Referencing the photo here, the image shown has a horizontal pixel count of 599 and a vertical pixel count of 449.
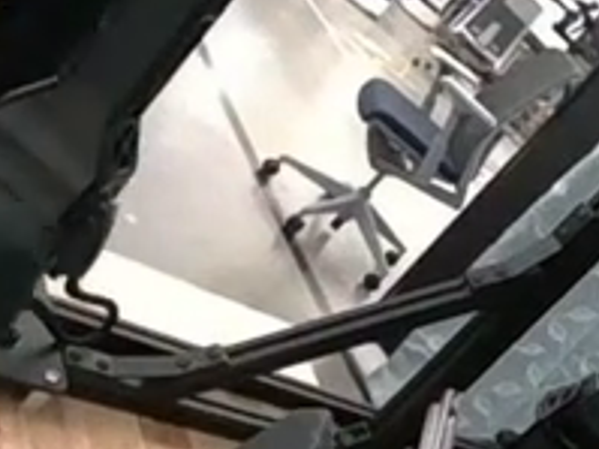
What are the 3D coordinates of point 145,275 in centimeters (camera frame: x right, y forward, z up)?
(-12.4, 84.3, -4.4)

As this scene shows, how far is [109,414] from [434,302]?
0.805ft

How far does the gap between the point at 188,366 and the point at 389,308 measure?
5.98 inches

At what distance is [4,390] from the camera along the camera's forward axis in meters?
0.628

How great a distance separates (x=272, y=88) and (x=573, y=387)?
11.043 feet

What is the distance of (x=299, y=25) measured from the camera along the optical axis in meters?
4.444

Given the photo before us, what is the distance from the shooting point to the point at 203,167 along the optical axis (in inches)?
142.10

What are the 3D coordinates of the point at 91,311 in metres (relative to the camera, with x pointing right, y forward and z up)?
(-0.140, 0.700, -0.062)

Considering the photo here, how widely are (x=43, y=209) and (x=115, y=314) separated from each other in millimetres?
188

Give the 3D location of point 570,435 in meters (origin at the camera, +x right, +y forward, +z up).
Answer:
(0.274, 0.950, -0.213)

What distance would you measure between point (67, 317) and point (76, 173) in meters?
0.174

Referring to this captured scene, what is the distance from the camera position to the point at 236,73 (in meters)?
4.309

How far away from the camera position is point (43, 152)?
53.5 cm

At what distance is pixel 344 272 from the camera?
3.558 metres

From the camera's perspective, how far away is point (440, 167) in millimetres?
3525

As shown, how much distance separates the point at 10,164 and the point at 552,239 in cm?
40.6

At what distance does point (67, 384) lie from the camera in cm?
63.6

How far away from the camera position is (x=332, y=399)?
83.3 cm
